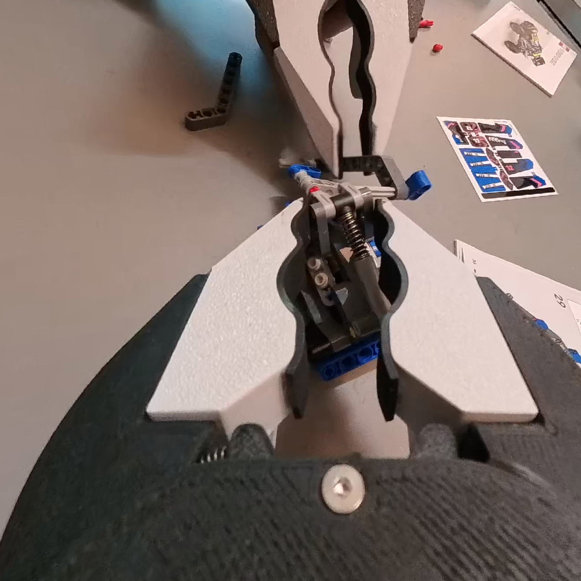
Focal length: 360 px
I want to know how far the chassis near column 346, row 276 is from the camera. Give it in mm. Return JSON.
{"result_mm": 141}
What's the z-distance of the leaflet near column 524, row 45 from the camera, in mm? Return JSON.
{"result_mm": 333}
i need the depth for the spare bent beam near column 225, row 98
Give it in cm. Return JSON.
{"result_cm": 19.6}
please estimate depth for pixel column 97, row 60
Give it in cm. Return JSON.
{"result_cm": 19.4}
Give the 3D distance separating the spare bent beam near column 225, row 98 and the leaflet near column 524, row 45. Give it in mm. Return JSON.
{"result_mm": 361}
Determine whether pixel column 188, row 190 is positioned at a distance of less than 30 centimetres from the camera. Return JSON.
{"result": true}
